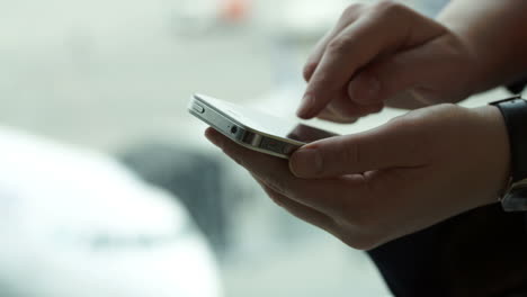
Question: If I'm looking through this camera, how far away is the smartphone at (x=255, y=126)?
a) 1168 millimeters
b) 539 millimeters
c) 249 millimeters
Answer: b

